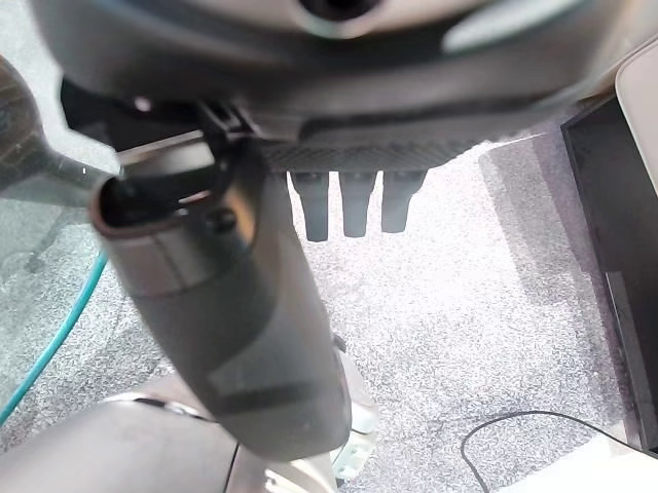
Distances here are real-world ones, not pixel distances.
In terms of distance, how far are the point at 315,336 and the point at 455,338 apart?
610 millimetres

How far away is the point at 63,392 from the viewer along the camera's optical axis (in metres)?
0.554

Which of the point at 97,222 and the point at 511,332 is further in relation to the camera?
the point at 511,332

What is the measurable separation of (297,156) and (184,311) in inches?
1.55

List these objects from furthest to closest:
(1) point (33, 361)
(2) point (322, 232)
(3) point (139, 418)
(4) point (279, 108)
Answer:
(1) point (33, 361), (3) point (139, 418), (2) point (322, 232), (4) point (279, 108)

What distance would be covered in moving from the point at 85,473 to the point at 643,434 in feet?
3.189

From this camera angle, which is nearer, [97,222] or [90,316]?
[97,222]

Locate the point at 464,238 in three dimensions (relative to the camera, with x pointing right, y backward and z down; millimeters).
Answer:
(280, -634, -36)

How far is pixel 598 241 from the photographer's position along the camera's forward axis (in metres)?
0.655

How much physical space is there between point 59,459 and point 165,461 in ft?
0.148

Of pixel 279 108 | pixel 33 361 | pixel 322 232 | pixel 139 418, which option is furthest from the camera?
pixel 33 361

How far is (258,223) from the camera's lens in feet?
0.198

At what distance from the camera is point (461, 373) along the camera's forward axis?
607 millimetres

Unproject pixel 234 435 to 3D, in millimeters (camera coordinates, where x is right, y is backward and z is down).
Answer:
(-25, -83, 48)

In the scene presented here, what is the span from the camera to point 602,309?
0.651 metres

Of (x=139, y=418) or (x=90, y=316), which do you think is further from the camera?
(x=90, y=316)

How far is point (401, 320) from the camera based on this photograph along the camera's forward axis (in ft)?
1.984

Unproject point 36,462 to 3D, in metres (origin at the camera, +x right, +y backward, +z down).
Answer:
(-0.128, -0.132, 0.091)

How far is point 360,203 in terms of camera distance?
11.5cm

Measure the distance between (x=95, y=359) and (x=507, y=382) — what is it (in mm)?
785

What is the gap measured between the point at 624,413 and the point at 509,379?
0.895 feet

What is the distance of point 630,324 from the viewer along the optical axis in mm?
644

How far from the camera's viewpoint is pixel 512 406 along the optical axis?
2.003 ft
